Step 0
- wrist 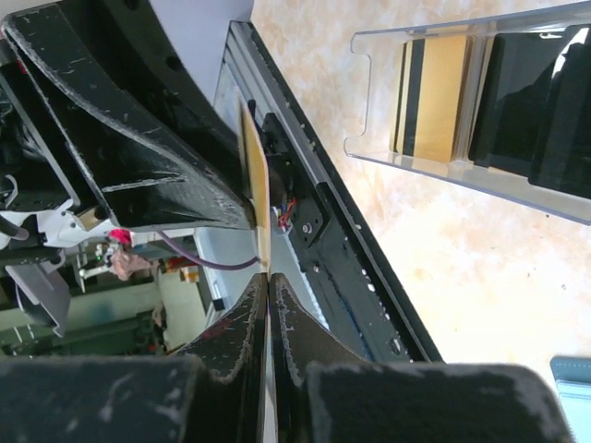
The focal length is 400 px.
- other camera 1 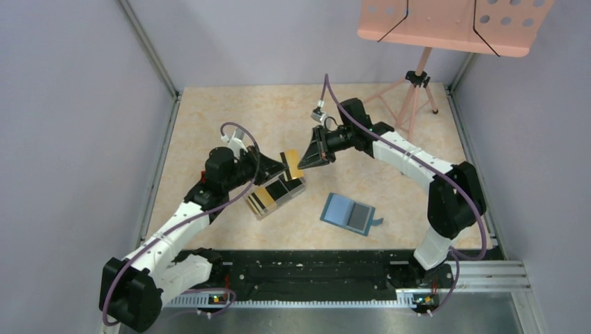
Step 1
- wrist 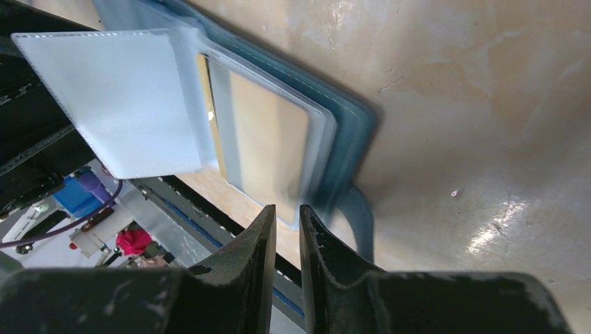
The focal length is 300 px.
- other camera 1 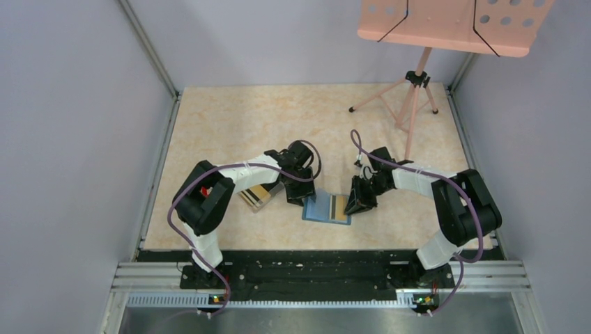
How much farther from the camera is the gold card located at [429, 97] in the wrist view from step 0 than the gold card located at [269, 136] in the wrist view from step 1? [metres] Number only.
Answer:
0.17
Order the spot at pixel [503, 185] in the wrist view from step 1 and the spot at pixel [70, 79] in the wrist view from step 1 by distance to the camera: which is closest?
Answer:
spot at pixel [503, 185] in the wrist view from step 1
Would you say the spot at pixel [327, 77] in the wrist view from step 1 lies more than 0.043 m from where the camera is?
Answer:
Yep.
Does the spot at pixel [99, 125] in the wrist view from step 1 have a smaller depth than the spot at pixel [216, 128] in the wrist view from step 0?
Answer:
Yep.
